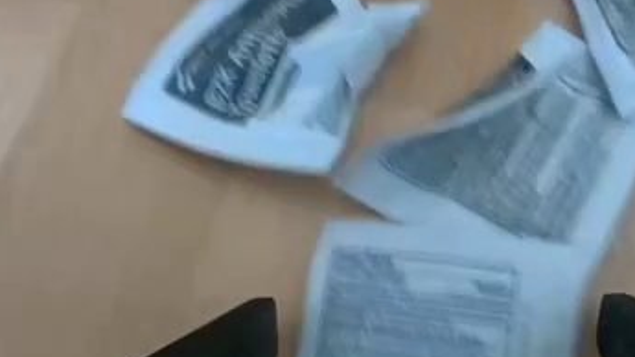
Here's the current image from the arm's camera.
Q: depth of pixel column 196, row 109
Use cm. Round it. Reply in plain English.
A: Looking through the camera, pixel column 196, row 109 is about 12cm away.
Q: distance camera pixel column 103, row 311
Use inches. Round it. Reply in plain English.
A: The estimated depth of pixel column 103, row 311 from the camera is 5in.
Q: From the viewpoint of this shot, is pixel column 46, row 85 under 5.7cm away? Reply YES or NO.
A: NO
